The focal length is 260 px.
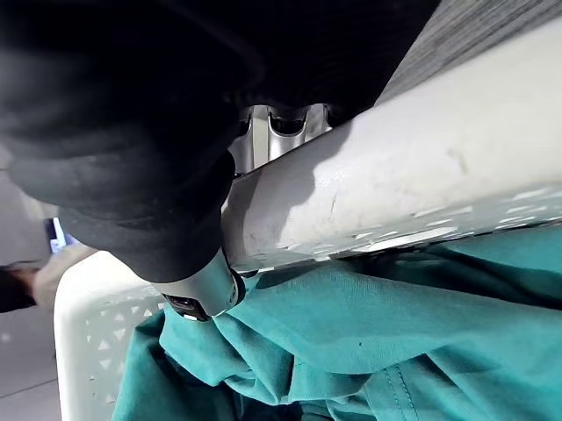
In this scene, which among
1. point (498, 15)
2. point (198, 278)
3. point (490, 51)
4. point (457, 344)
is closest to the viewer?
point (490, 51)

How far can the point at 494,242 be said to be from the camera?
0.099 metres

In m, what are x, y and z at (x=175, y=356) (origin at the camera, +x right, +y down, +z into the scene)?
(-0.051, 0.070, 0.137)

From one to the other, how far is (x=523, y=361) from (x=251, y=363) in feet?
0.335

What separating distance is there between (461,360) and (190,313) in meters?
0.100

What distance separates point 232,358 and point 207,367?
0.014 meters

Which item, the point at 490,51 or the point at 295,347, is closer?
the point at 490,51

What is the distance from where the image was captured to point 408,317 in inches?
3.77

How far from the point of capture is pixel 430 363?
0.352 feet

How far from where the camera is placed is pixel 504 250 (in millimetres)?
98

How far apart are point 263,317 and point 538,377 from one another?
0.101 meters

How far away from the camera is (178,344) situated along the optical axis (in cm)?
13.5

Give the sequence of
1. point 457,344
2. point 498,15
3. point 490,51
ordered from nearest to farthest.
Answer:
point 490,51, point 457,344, point 498,15

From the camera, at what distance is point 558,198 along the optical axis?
5.3 cm

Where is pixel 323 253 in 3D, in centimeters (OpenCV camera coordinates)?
(1.7, 1.1, 8.9)

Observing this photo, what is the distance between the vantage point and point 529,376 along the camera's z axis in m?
0.090

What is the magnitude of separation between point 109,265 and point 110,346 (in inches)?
2.55

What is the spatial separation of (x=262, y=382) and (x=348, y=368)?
0.043 metres

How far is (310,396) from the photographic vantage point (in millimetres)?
112

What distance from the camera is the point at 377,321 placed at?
0.326ft

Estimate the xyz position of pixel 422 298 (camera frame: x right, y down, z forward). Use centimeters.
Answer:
(5.3, 2.8, 9.4)

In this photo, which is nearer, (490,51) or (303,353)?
(490,51)

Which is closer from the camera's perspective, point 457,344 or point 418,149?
point 418,149
